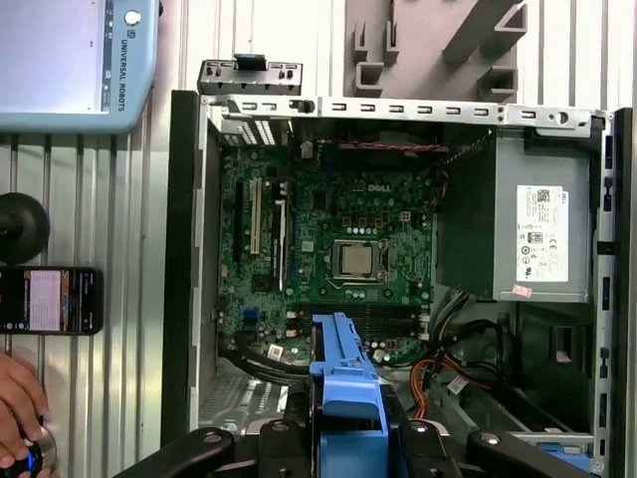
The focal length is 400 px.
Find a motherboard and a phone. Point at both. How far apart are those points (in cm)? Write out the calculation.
Motherboard: at (325, 234), depth ≈ 45.5 cm
Phone: at (56, 301), depth ≈ 45.4 cm
Gap across the image ≈ 32.4 cm
Depth gap = 45.5 - 45.4 = 0.1 cm
Total distance = √(gap across the image² + depth gap²) = √(32.4² + 0.1²) = 32.4 cm
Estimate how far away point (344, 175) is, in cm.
45.6
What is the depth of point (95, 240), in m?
0.468
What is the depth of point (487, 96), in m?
0.444
